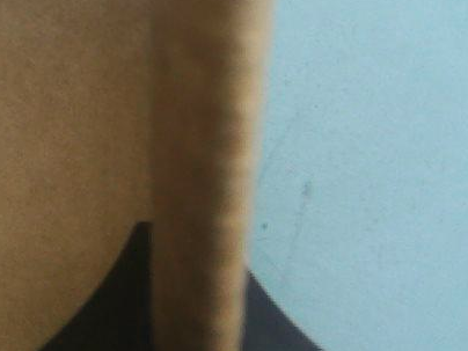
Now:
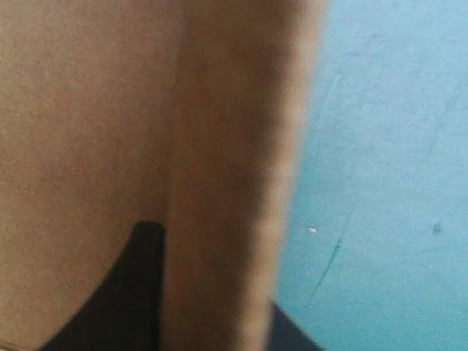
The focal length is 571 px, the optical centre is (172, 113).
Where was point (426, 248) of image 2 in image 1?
[259, 230]
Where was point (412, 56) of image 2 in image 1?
[250, 125]
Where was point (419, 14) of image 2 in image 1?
[253, 104]
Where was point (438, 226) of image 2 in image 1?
[265, 217]
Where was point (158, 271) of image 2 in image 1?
on the gripper
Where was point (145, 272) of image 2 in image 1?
on the gripper
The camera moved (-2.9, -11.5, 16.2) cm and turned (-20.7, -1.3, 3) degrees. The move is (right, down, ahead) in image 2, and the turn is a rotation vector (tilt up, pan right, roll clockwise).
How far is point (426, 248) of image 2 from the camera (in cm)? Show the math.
Match in image 1: (259, 230)
Lens distortion: small
Corrected for the turn = (259, 230) rotated by (20.7, 1.3, -3) degrees = (272, 16)
Disparity in y = 16 − 248 = -232 px
Pixels from centre = 16 − 113 = -97 px
Depth = (focal length × move down − pixels from centre × move ahead) ÷ disparity = (571 × (-11.5) − (-97) × 16.2) ÷ (-232) = (-6566.5 − (-1571.4)) ÷ (-232) = -4995.1 ÷ (-232) = 21.5 cm
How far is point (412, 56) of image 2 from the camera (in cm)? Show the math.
Match in image 1: (250, 125)
Lens distortion: small
Corrected for the turn = (250, 125) rotated by (20.7, 1.3, -3) degrees = (264, -94)
Disparity in y = -94 − 56 = -150 px
Pixels from centre = -94 − 113 = -207 px
Depth = (focal length × move down − pixels from centre × move ahead) ÷ disparity = (571 × (-11.5) − (-207) × 16.2) ÷ (-150) = (-6566.5 − (-3353.4)) ÷ (-150) = -3213.1 ÷ (-150) = 21.4 cm
